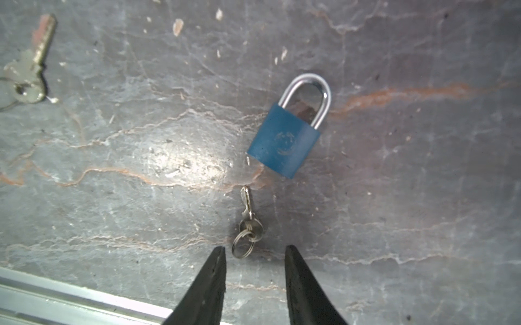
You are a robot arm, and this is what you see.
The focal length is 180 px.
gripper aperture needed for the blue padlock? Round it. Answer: around 1 inch
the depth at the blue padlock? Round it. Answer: around 3 inches
